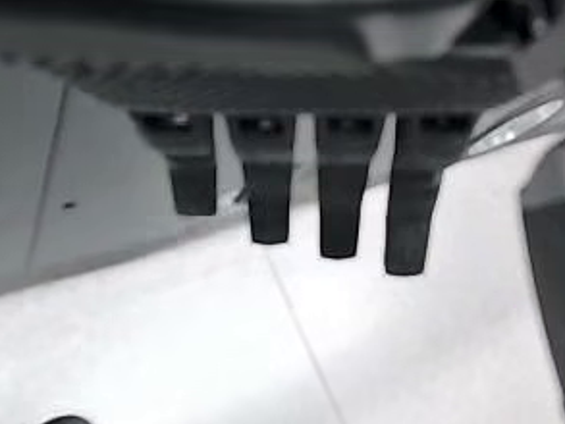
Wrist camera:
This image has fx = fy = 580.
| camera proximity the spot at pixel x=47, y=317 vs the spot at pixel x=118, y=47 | The spot at pixel x=118, y=47 |
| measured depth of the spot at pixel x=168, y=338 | 60.5 centimeters |
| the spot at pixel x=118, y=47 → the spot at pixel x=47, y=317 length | 56.0 centimeters |
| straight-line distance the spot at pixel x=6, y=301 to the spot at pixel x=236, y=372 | 23.7 centimeters |
